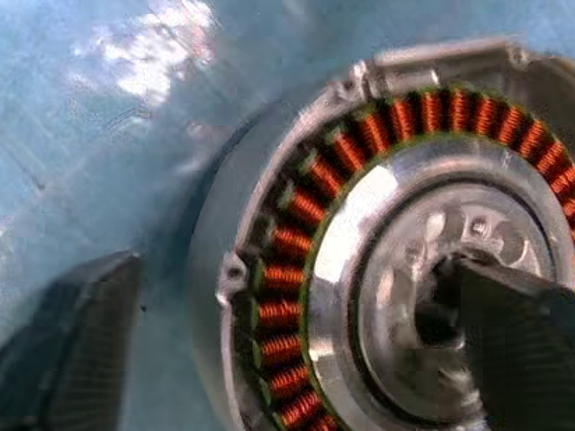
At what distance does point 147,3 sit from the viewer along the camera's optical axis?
10.0 cm

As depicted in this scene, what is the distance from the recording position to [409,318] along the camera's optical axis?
97 millimetres

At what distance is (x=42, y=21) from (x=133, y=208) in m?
0.04

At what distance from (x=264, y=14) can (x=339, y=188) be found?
0.04 meters

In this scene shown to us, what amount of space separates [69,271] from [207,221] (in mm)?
26

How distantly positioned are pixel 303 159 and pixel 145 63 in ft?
0.12

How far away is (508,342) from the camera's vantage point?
0.280 ft

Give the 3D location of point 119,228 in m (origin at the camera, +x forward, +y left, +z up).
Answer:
(0.100, 0.031, -0.002)

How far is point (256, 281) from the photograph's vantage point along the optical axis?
89mm

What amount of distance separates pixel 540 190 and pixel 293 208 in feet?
0.16

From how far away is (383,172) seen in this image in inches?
3.73

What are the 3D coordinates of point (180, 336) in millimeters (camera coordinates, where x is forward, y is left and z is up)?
(107, 21, -24)

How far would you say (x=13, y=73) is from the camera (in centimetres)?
9.0

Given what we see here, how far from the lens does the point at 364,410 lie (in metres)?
0.10

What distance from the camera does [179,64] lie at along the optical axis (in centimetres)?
10.4

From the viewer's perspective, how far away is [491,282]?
91 mm

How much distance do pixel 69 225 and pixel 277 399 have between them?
4.7cm

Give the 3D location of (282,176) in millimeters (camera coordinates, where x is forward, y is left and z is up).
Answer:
(92, 1, 6)
